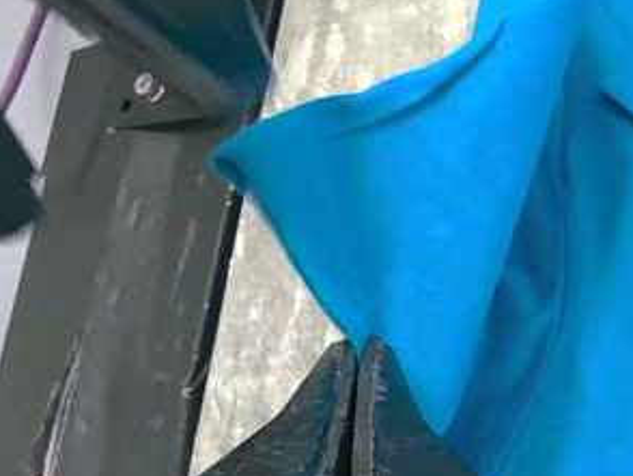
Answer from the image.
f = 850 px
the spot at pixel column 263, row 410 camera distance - 11.6 in
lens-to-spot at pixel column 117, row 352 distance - 13.6 in
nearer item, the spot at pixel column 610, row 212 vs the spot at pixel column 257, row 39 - The spot at pixel column 257, row 39
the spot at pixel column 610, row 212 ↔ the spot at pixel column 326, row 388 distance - 5.6 in
